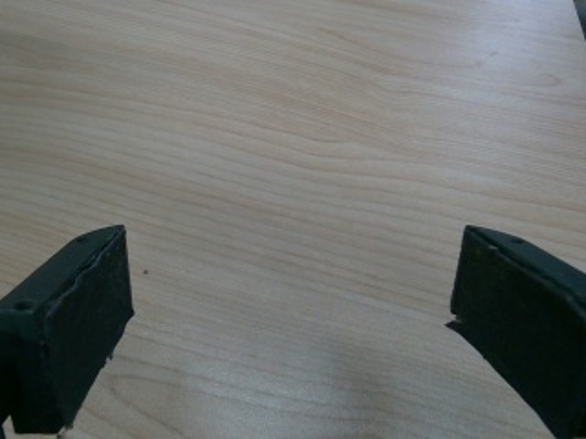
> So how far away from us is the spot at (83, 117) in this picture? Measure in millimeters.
180
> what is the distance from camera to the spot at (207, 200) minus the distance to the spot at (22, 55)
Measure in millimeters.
-44
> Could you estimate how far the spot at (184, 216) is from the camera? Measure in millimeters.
154
